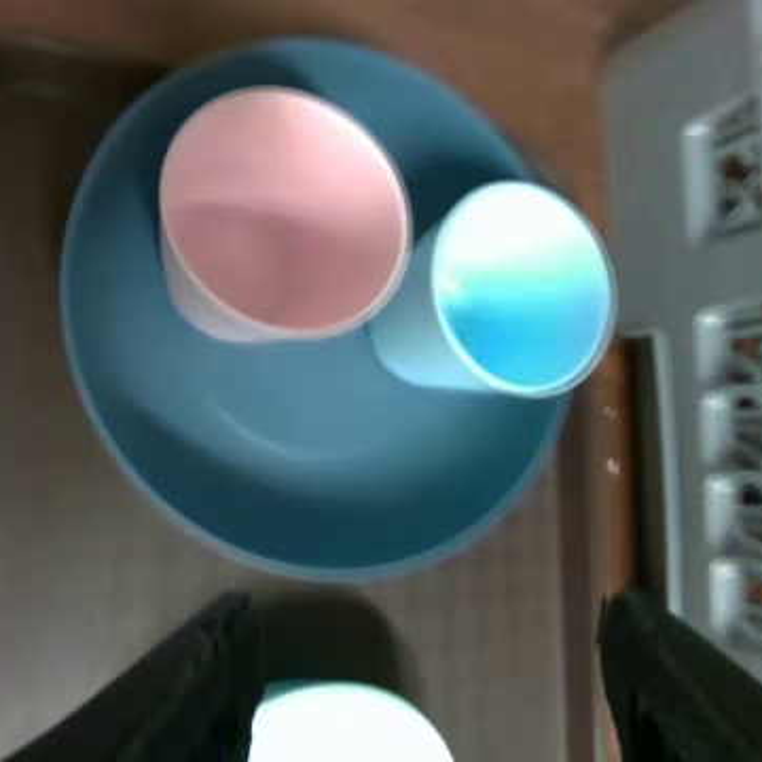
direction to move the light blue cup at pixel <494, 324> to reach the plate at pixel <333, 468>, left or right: left
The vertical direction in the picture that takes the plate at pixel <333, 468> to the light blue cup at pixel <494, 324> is up.
